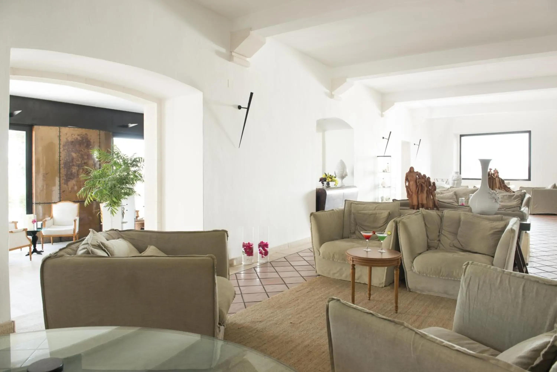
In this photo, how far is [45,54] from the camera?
3.42 m

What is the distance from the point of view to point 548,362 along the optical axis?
1.21m

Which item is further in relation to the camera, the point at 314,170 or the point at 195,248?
the point at 314,170

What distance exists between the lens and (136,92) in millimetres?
4969

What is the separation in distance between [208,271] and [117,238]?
126 centimetres

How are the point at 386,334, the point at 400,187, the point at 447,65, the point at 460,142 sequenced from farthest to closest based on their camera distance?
the point at 460,142
the point at 400,187
the point at 447,65
the point at 386,334

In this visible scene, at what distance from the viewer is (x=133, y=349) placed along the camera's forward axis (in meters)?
1.58

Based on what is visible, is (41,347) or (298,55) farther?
(298,55)

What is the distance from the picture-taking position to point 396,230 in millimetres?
4215

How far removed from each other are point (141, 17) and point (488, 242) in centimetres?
433

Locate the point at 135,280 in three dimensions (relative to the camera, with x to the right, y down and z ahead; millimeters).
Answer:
(-852, 558, 2277)

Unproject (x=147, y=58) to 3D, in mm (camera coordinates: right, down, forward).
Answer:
(-1404, -1364, 4098)

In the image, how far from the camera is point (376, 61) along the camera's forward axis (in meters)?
7.14

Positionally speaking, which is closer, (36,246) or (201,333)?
(201,333)

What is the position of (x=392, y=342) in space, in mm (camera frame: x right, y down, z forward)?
(386, 530, 1297)

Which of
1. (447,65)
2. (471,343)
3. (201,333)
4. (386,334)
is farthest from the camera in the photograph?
(447,65)

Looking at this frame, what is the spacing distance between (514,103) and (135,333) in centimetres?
1308

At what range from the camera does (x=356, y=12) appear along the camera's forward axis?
446 cm

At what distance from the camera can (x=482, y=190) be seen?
4727 millimetres

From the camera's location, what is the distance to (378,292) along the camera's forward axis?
13.5 feet

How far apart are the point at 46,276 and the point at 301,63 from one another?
5585 millimetres

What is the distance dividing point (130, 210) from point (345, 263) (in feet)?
15.8

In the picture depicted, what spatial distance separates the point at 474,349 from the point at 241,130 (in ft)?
13.9
